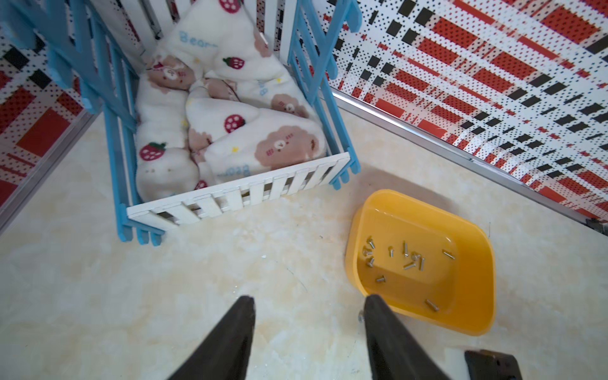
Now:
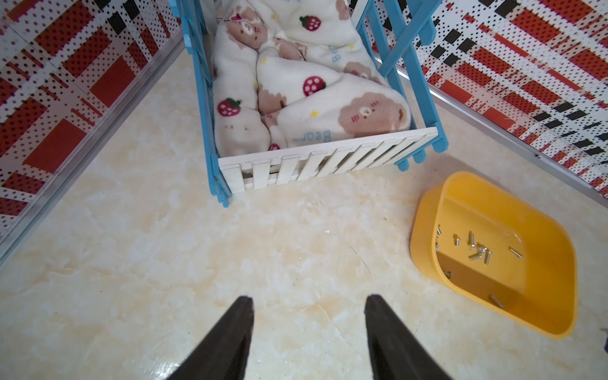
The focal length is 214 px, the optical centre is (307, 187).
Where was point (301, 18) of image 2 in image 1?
[224, 59]
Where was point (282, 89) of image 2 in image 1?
[206, 128]
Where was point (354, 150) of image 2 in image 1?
[269, 182]
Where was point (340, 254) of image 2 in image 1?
[276, 277]
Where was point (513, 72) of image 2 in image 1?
[432, 89]
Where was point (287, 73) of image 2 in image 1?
[209, 114]
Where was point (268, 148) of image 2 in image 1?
[195, 185]
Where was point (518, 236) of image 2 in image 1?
[450, 239]
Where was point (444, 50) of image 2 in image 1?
[370, 73]
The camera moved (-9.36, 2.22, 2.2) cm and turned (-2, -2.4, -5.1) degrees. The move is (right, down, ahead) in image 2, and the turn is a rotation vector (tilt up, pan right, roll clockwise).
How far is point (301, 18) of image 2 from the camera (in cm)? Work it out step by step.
In image 1: (224, 59)
Lens distortion: small, but non-square pixels can throw off triangulation
Depth by eye ≈ 32.3 cm
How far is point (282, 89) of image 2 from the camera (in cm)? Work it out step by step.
In image 1: (206, 128)
Lens distortion: small
With the camera's turn undone = (206, 128) rotated by (2, 2.4, 5.1) degrees = (222, 113)
Disparity in x = 222 − 282 = -60 px
Pixels from centre = 222 − 307 = -85 px
Depth = (focal length × move right − pixels from centre × move ahead) ÷ disparity = (214 × (-9.36) − (-85) × 2.2) ÷ (-60) = (-2003.04 − (-187)) ÷ (-60) = -1816.04 ÷ (-60) = 30.3 cm
